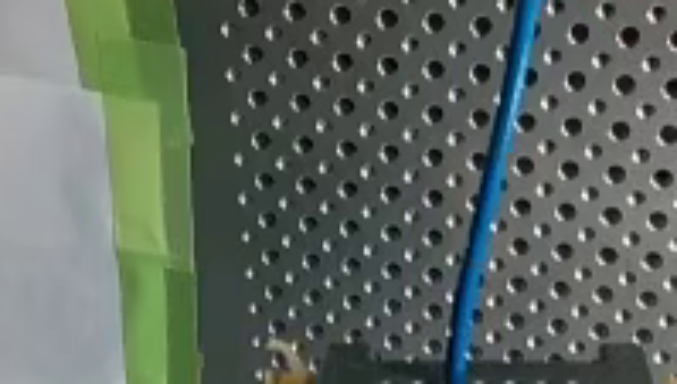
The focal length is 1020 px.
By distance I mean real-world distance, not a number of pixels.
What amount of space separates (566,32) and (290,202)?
6.06 inches

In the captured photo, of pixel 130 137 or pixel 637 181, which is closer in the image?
pixel 637 181

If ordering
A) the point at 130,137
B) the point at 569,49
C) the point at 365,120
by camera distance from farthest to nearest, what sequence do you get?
the point at 130,137 > the point at 365,120 > the point at 569,49

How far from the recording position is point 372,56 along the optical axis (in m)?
0.44

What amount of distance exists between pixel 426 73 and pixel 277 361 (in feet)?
0.58

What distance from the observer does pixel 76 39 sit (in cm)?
48.1

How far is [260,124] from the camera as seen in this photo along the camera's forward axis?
0.47 m

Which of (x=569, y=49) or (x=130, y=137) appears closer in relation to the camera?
(x=569, y=49)

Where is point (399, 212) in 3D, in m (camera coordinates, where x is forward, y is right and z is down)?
(0.469, 0.028, 0.009)

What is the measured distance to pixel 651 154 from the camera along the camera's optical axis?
1.383 ft

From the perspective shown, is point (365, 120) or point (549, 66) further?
point (365, 120)

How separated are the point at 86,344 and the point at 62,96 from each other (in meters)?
0.14

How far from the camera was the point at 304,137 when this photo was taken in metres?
0.47

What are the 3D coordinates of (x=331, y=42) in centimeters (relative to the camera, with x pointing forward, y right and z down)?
(44.4, -0.2, -6.3)

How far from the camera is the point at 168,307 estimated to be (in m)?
0.53

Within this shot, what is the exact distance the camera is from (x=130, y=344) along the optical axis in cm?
54.9

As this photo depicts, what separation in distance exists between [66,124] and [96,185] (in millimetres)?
32

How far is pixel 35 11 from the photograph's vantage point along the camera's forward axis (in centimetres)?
48.1

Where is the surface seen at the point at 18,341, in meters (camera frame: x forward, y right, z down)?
(0.582, -0.172, 0.082)

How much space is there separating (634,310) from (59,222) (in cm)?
28.6

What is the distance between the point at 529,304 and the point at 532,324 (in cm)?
1.1

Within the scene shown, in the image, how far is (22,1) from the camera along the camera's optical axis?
1.580 ft

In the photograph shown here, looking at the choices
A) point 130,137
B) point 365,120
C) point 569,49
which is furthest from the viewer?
point 130,137
